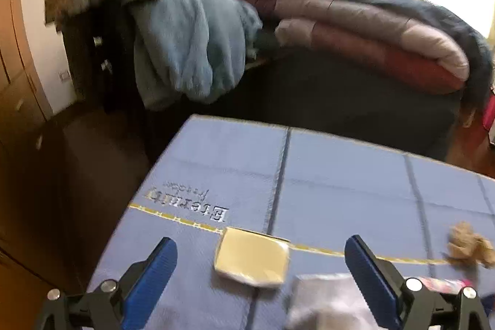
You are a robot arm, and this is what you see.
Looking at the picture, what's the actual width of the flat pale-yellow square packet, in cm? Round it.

5

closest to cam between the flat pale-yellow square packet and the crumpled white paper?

crumpled white paper

